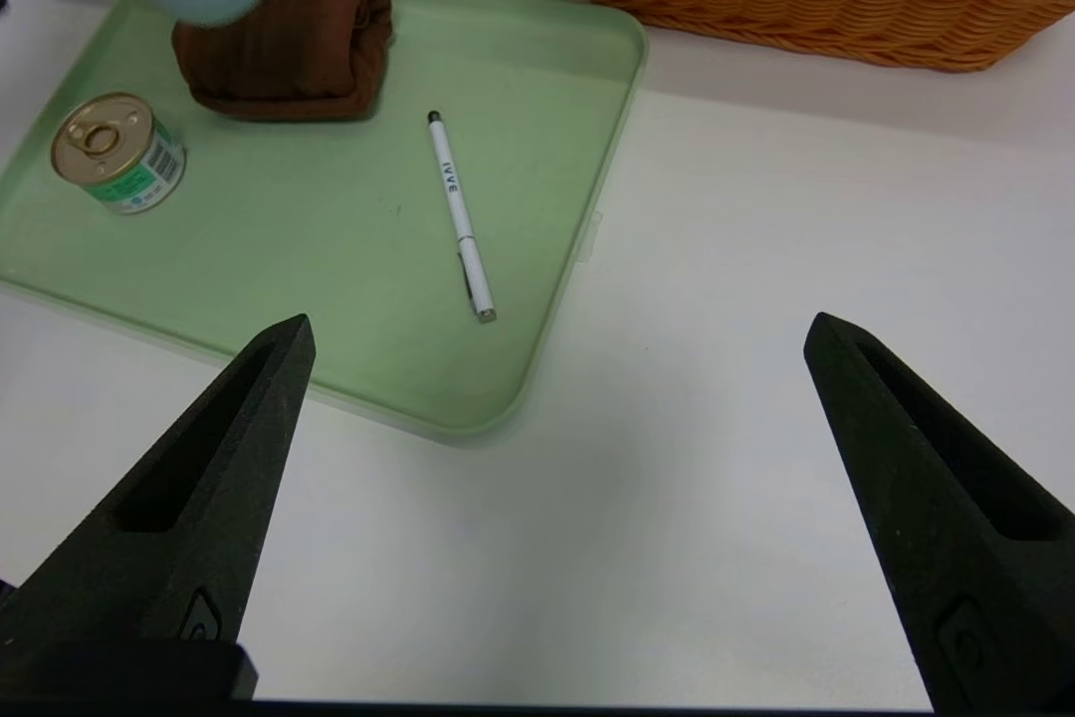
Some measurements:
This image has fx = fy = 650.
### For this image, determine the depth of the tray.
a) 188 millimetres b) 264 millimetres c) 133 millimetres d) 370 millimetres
d

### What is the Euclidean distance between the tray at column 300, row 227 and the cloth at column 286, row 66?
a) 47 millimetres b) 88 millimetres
b

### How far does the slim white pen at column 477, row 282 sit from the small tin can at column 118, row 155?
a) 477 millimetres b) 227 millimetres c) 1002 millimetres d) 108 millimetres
b

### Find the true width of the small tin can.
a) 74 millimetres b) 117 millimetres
a

